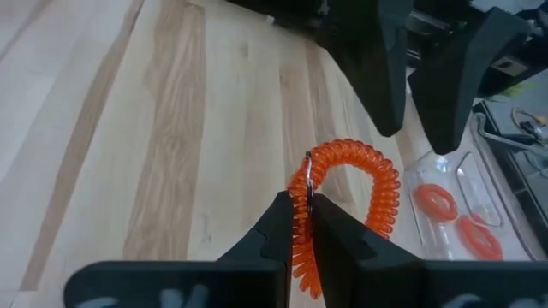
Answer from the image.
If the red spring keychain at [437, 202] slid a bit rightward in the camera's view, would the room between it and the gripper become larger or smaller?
Larger
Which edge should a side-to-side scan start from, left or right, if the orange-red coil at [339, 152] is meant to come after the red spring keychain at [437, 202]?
Right
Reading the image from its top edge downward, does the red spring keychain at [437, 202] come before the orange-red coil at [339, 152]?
No
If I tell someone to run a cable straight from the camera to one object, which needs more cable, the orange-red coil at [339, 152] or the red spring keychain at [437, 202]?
The red spring keychain
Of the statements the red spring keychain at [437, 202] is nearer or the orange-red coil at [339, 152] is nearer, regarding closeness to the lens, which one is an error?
The red spring keychain is nearer
